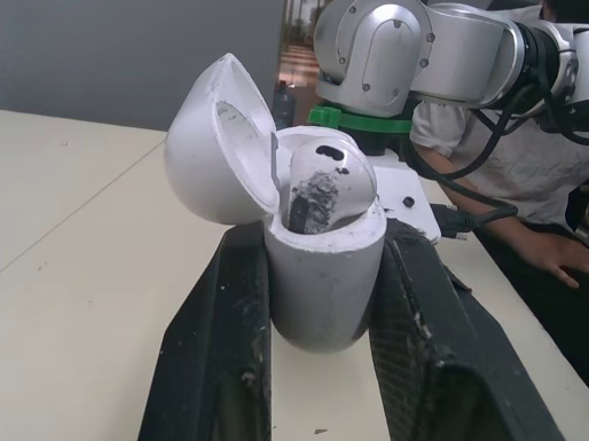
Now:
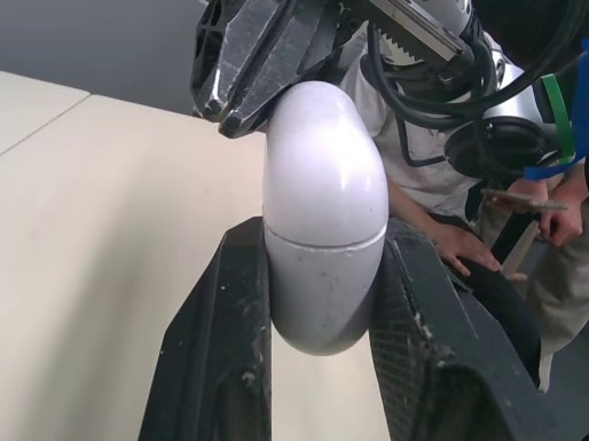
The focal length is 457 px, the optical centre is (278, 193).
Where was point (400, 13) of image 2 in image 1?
moved
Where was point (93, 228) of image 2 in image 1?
[179, 256]
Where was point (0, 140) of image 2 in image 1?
[95, 182]
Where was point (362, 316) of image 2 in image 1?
on the gripper
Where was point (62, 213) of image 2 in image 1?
[151, 243]
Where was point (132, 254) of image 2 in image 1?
hidden
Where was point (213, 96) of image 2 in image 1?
moved
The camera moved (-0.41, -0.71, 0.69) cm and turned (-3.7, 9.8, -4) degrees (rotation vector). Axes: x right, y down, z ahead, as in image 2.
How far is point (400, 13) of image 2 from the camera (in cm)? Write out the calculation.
In image 1: it moved, so can't triangulate
Depth by eye ≈ 13.7 cm
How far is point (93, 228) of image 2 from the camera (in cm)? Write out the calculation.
In image 1: (179, 256)
Lens distortion: small
Corrected for the turn = (179, 256) rotated by (3.7, -9.8, 4) degrees = (91, 219)
Shift in y = 219 − 228 = -9 px, too small to triangulate
Depth by eye ≈ 33.9 cm
